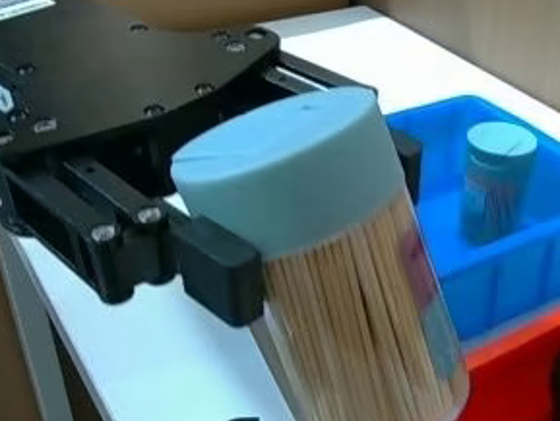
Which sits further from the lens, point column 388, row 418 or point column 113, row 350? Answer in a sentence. It's point column 113, row 350.
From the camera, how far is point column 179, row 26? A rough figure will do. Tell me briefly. Depth: 887 mm.
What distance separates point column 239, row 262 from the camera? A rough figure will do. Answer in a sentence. Point column 239, row 262 sits about 155 mm away.
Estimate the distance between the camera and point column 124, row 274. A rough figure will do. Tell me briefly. 169 mm, roughly.
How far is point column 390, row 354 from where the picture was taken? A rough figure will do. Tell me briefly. 171 mm from the camera.
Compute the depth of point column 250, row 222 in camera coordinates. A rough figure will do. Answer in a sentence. I'd say 160 mm.
